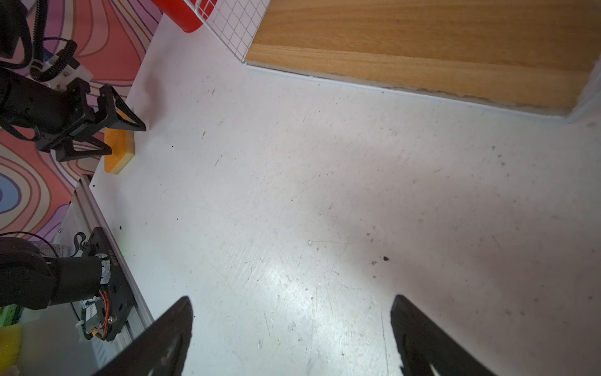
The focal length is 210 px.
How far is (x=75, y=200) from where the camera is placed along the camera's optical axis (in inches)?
20.17

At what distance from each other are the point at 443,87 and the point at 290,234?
0.16 metres

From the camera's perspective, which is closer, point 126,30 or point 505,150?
point 505,150

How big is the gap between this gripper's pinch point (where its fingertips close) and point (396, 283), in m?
0.10

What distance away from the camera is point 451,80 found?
14.9cm

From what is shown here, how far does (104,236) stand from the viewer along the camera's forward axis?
0.39 meters

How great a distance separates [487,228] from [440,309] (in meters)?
0.06

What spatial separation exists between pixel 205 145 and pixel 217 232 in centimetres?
12.0

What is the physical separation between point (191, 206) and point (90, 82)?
0.45 m

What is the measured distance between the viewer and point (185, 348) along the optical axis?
8.7 centimetres

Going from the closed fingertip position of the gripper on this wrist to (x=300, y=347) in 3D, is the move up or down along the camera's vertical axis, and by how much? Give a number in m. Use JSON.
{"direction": "down", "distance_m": 0.077}

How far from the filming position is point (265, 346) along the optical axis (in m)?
0.19

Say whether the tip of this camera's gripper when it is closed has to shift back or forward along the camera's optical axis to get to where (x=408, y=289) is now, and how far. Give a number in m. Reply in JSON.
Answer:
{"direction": "forward", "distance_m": 0.054}

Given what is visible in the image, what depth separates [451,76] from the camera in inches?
5.88

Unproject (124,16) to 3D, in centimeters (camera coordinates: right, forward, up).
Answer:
(-37.1, 47.5, 36.2)

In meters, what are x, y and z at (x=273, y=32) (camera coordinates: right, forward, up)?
(-0.018, 0.253, 0.174)

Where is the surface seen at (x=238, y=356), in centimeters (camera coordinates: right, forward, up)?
(-4.9, 20.6, -15.5)

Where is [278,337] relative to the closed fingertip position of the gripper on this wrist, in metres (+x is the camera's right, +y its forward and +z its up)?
(-0.008, 0.095, -0.077)

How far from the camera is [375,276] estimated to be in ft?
0.53

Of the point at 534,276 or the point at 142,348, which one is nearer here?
the point at 142,348

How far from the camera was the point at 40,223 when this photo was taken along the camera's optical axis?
0.51 m

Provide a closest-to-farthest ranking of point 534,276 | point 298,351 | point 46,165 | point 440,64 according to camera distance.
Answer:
point 534,276
point 440,64
point 298,351
point 46,165

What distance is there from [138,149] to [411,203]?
0.45m

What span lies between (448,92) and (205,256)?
0.912ft

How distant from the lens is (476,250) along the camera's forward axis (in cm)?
13.5

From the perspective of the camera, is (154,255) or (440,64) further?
(154,255)

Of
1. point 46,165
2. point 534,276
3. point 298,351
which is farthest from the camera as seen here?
point 46,165
